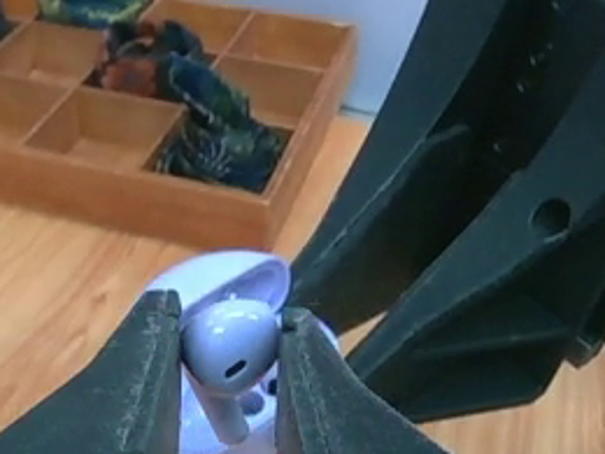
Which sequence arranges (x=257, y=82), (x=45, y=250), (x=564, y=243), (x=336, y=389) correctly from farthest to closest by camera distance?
(x=257, y=82)
(x=45, y=250)
(x=564, y=243)
(x=336, y=389)

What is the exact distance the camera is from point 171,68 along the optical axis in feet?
1.936

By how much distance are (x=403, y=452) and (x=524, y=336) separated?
15.0cm

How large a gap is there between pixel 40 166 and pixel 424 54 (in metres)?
0.408

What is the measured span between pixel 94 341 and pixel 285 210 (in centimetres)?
15.7

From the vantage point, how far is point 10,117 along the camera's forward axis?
674 mm

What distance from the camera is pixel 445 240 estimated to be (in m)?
0.261

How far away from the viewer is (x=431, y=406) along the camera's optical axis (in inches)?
9.17

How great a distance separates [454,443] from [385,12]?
0.413 m

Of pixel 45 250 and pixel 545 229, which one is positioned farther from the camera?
pixel 45 250

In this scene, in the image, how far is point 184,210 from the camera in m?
0.574

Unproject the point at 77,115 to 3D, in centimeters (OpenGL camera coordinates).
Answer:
(-16.4, 8.2, -65.3)

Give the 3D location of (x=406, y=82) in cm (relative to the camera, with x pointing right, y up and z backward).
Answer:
(2.6, 3.6, -23.2)

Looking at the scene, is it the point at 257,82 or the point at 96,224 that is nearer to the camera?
the point at 96,224

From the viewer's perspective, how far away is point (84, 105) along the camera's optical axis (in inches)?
25.53

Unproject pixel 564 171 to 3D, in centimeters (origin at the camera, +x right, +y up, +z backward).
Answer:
(5.7, 1.2, -20.5)

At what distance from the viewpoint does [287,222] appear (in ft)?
2.028

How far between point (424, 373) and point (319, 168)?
456 mm

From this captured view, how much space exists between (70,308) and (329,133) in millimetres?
264

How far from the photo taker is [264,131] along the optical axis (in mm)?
585

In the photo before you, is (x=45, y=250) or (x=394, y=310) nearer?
(x=394, y=310)

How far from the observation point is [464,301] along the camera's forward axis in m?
0.208

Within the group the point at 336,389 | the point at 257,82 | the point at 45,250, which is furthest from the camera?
the point at 257,82
